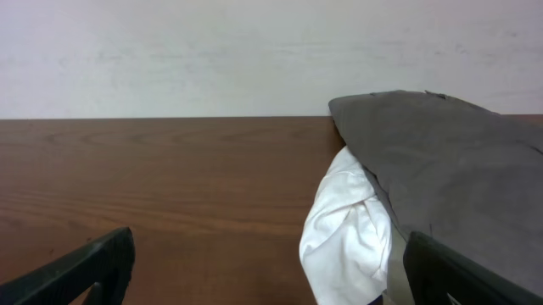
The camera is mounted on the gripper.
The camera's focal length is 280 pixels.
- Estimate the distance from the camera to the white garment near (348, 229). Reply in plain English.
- The white garment near (348, 229) lies at roughly 29.7 centimetres from the camera.
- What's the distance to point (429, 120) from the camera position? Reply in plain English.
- Along the camera's viewing axis, point (429, 120) is 39.1 centimetres out.
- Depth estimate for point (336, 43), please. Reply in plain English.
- From the viewpoint of this photo, point (336, 43) is 53.6 centimetres away.
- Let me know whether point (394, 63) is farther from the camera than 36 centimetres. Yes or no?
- Yes
